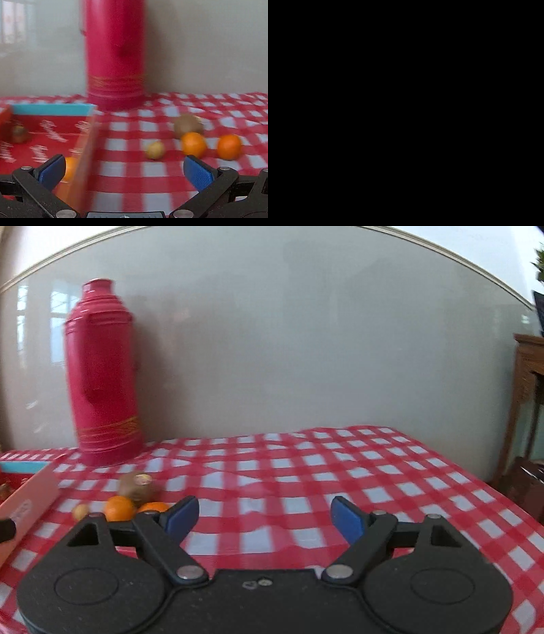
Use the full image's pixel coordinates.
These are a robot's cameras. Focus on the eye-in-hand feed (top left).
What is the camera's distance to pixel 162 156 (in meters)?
0.28

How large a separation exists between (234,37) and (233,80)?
13.4 cm

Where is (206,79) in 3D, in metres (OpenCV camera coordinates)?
(0.216, -0.089, 0.568)

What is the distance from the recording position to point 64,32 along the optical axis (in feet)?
1.69

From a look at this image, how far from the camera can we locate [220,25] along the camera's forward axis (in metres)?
0.51

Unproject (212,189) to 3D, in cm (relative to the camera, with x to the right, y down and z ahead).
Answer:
(3.5, 3.5, 7.7)

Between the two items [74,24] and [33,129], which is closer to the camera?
[33,129]

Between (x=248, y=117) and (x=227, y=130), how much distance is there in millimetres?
104

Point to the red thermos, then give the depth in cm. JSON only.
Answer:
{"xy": [116, 36], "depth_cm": 37.5}

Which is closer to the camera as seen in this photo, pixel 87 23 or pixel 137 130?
pixel 137 130

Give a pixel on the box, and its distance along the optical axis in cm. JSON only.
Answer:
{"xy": [45, 138], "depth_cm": 31.8}

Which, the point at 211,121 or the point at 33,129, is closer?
the point at 33,129

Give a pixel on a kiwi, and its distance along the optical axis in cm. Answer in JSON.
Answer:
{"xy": [188, 126], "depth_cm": 30.7}

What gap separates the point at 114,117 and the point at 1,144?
9.05 inches

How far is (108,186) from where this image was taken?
0.744ft

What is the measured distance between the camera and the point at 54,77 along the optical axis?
22.08 inches

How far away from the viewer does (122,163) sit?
0.27m

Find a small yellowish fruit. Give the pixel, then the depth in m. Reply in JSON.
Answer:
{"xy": [155, 150], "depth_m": 0.272}

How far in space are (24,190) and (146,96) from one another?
1.524 ft

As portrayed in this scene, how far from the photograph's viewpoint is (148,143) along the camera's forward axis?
1.056 feet

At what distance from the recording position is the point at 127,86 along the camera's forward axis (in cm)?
42.7
